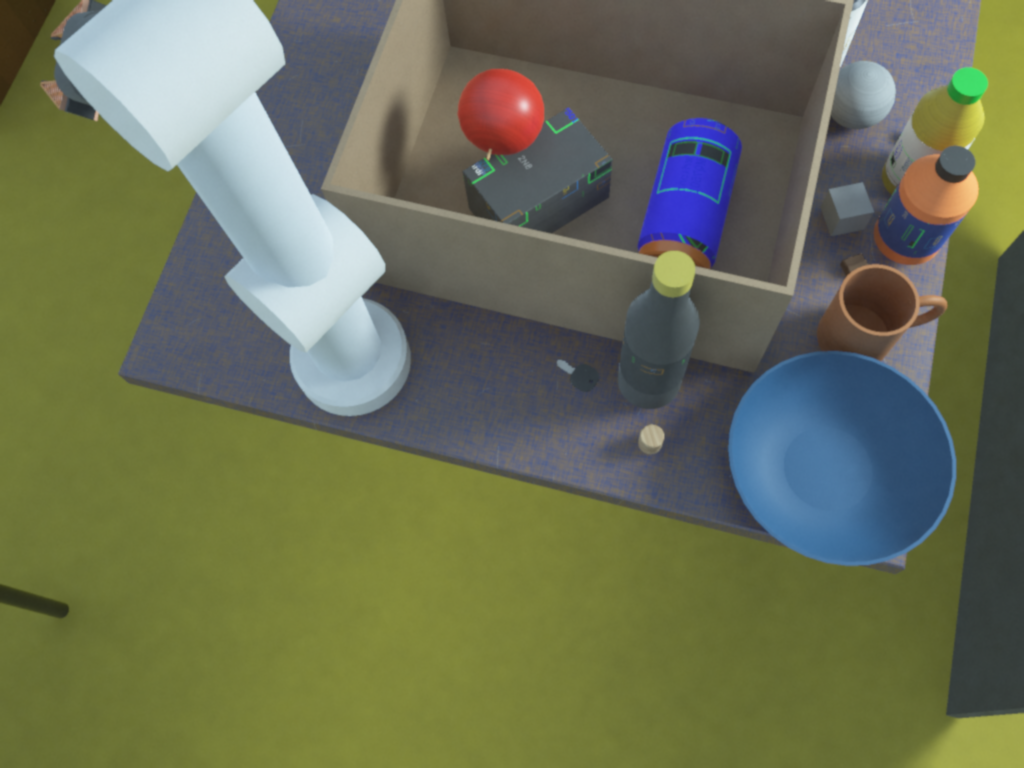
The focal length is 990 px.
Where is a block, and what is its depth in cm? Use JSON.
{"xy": [847, 209], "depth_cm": 95.6}
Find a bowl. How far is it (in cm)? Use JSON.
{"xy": [842, 458], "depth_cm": 90.1}
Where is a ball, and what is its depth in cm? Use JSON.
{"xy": [862, 95], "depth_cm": 97.1}
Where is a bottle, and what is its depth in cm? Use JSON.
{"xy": [939, 123], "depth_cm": 88.8}
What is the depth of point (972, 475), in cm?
173.4
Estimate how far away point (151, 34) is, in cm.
52.3
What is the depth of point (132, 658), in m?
1.695
